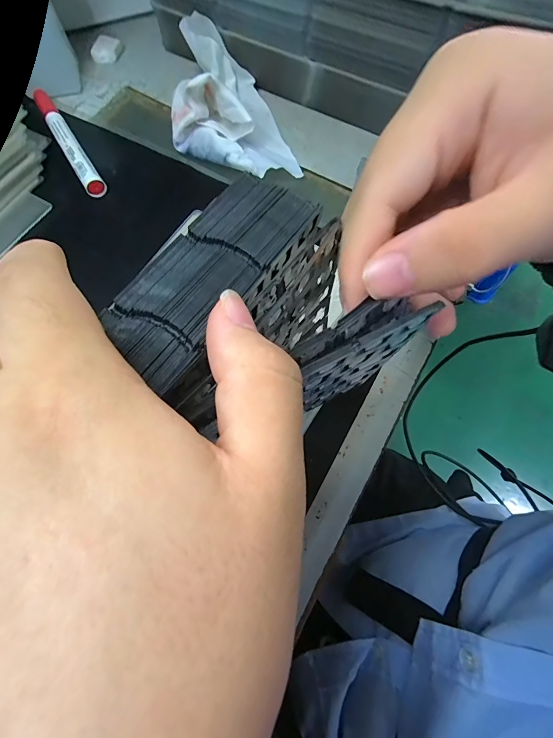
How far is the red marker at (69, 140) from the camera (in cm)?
30.9
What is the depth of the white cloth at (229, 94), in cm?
30.9
